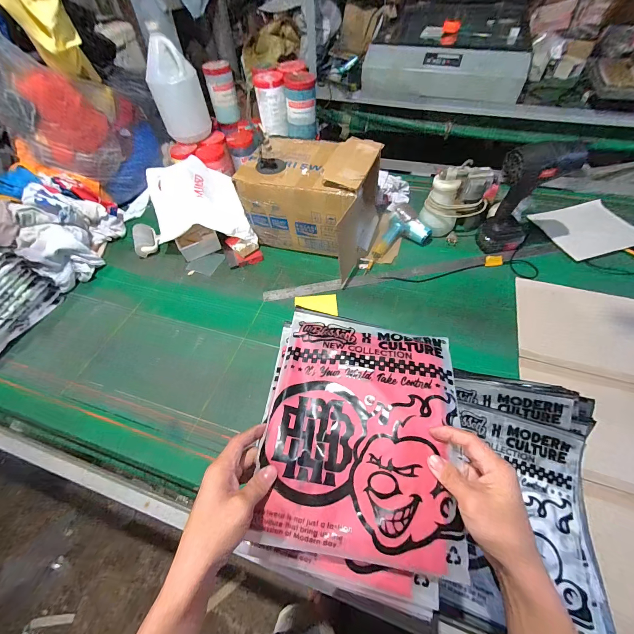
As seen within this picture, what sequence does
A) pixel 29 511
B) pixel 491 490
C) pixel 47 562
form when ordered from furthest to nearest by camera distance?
1. pixel 29 511
2. pixel 47 562
3. pixel 491 490

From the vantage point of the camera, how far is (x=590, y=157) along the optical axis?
1.410 m

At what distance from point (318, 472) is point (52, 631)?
1.696 m

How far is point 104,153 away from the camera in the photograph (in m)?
1.007

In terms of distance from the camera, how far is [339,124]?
1799 millimetres

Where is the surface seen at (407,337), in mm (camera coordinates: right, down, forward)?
(140, 31, 456)

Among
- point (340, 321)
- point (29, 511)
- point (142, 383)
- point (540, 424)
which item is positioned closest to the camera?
point (340, 321)

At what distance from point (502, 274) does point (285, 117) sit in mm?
845

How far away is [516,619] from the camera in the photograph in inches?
11.12

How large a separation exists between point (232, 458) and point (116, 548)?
1.558 metres

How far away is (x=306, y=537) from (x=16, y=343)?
3.120 ft

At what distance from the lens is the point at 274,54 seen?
1903 mm

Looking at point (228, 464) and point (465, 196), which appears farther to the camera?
point (465, 196)

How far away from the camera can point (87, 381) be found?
2.361 feet

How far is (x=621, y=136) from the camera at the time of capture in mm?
1327

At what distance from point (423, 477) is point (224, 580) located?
4.285 ft

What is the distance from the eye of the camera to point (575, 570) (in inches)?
17.70

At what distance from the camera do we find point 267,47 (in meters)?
2.140

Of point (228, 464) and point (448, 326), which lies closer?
point (228, 464)

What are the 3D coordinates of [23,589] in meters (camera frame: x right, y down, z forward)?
(-1.236, 1.151, 1.247)

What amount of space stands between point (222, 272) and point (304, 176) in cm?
37.5

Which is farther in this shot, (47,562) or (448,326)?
(47,562)

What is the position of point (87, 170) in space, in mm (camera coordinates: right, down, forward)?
(-799, -512, 1031)
